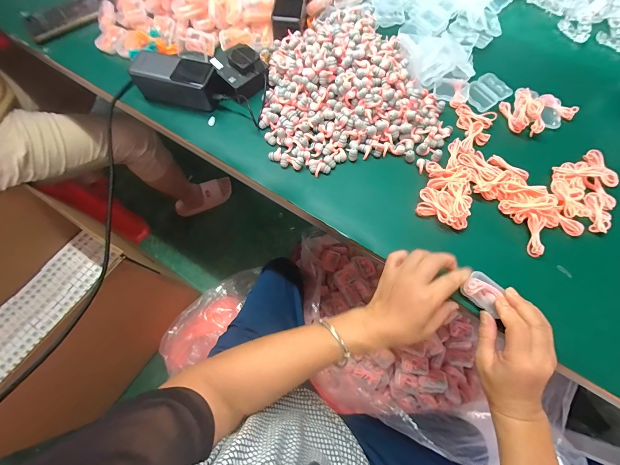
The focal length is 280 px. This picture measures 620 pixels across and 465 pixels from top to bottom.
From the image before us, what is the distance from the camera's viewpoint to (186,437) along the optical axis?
0.225 meters

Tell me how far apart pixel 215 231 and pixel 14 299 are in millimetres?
606

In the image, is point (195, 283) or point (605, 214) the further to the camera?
point (195, 283)

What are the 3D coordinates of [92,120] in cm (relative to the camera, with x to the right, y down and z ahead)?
(-51.0, -26.2, 65.2)

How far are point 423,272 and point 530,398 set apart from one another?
0.169 m

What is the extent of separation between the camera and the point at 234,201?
43.96 inches

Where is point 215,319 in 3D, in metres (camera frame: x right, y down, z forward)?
(-0.314, 0.289, 0.923)

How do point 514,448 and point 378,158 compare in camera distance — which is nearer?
point 514,448

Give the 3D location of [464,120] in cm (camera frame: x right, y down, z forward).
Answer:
(24.6, -17.8, 44.4)

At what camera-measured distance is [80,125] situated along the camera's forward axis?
25.00 inches

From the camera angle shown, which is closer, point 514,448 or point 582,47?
point 514,448

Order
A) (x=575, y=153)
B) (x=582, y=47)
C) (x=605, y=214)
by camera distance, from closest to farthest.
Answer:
(x=605, y=214), (x=575, y=153), (x=582, y=47)

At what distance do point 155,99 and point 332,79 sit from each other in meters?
0.282

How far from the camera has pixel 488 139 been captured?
43.2cm

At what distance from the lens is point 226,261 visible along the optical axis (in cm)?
108.9

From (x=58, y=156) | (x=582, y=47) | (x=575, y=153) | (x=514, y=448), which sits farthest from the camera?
(x=58, y=156)

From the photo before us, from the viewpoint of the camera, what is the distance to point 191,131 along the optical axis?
1.452 ft

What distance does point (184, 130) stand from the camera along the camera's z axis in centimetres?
44.6

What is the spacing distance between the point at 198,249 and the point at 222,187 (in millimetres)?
270

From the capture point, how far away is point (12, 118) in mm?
596

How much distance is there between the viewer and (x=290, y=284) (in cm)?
62.6

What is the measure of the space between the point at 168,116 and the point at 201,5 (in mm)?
204

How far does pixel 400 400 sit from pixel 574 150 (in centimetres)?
56.0
